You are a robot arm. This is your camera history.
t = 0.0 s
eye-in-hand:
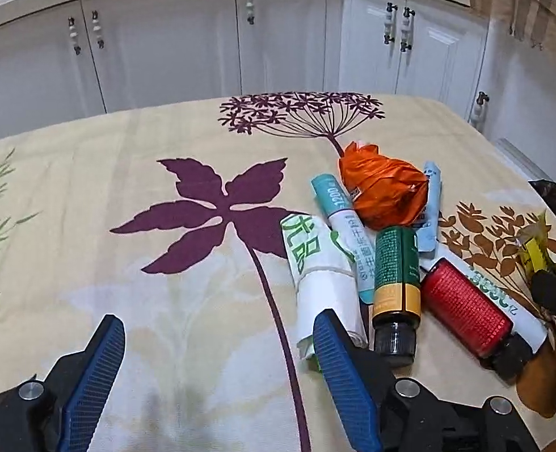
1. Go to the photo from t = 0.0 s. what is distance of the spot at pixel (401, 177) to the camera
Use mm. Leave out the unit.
191
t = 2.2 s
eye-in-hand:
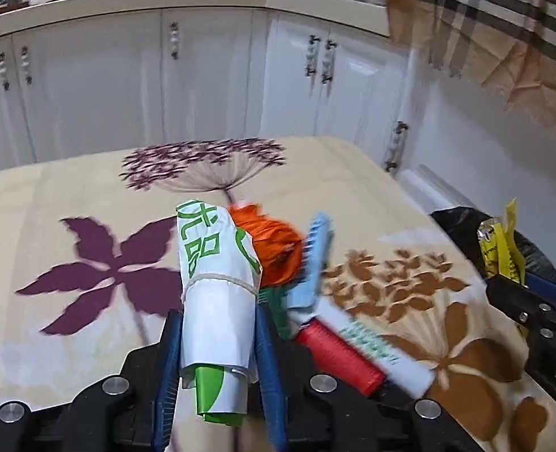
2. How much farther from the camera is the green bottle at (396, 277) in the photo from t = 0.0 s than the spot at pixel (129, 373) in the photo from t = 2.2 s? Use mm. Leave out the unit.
77
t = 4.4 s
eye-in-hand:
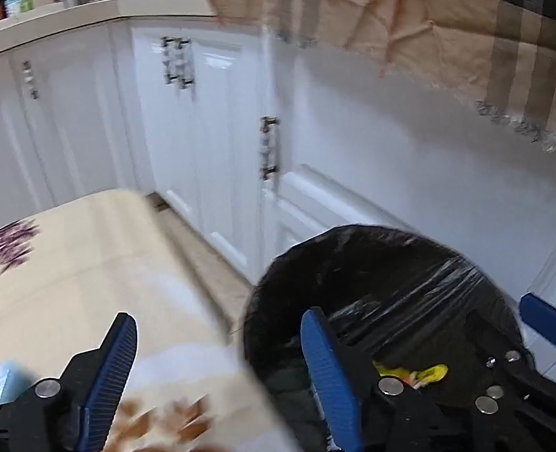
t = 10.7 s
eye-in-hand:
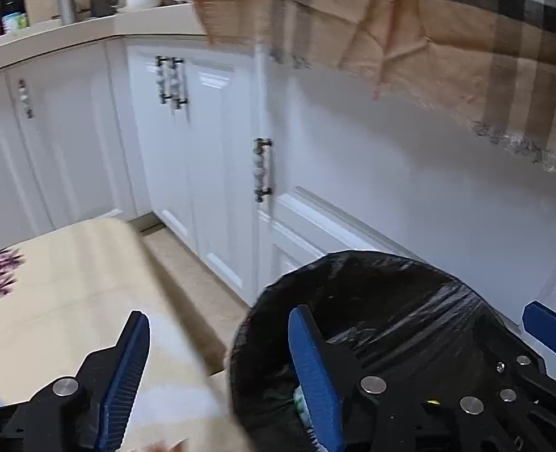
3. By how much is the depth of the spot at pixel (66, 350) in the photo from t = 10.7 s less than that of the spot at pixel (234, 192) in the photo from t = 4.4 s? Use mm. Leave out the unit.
596
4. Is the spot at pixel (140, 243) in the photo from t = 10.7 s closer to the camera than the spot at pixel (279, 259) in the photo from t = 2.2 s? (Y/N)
N
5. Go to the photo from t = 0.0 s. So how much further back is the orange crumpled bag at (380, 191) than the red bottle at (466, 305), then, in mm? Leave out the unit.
45
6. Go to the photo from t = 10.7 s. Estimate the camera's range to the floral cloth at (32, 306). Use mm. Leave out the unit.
192
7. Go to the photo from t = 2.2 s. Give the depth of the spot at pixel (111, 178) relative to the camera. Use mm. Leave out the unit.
296
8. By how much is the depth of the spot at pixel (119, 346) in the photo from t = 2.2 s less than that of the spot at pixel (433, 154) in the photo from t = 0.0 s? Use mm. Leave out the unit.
107
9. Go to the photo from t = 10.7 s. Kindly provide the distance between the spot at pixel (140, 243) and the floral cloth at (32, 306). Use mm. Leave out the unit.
98
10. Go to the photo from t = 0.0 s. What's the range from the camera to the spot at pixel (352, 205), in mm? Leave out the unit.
208
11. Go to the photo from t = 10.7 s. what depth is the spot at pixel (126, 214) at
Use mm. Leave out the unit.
1137
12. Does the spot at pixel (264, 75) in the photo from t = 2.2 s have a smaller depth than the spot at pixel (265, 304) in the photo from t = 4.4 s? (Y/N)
N
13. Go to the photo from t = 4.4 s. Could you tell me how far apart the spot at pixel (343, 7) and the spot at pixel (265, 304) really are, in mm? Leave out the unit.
308
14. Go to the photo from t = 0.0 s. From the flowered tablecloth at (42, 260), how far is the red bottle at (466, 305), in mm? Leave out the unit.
237
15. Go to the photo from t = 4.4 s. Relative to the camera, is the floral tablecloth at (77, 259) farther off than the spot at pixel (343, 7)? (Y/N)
N
